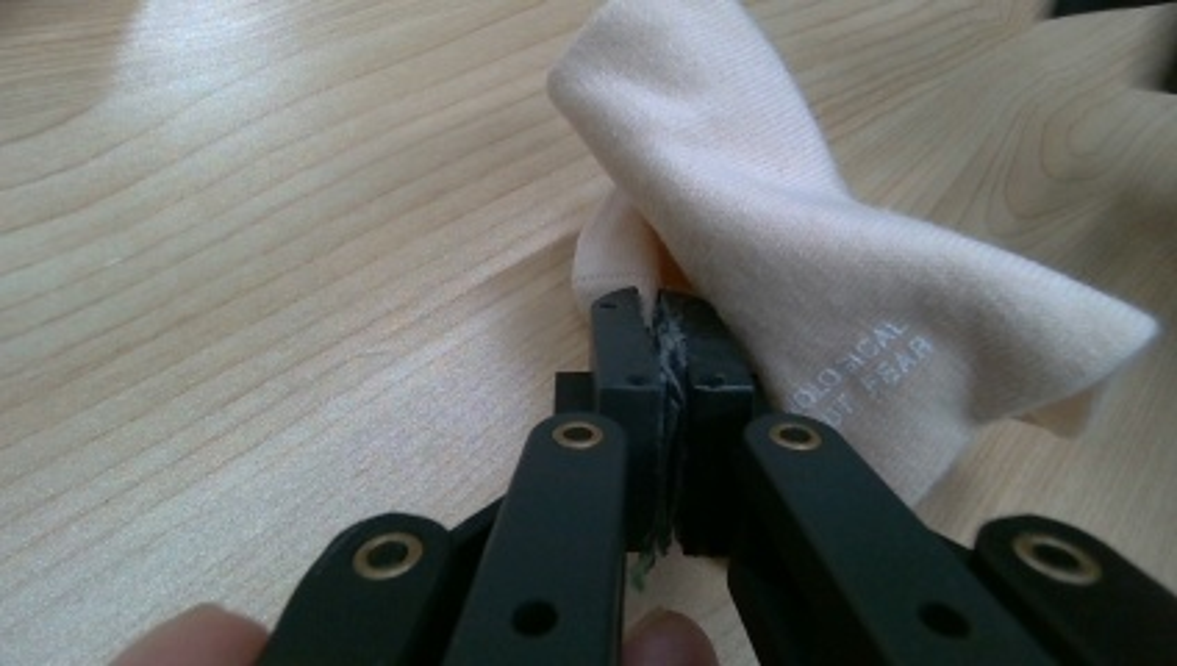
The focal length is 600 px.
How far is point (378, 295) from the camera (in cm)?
11.0
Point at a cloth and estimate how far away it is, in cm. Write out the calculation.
Position in the image: (917, 337)
Opposite edges: (551, 72), (1004, 416)
Apparent size = sqrt((1004 - 551)^2 + (416 - 72)^2) = 569 px
Real size ≈ 9.7 cm
Distance from the camera = focal length * real size / apparent size = 600 * 9.7 / 569 = 10.2 cm
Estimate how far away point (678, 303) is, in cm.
10.0
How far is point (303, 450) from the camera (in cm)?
9.4
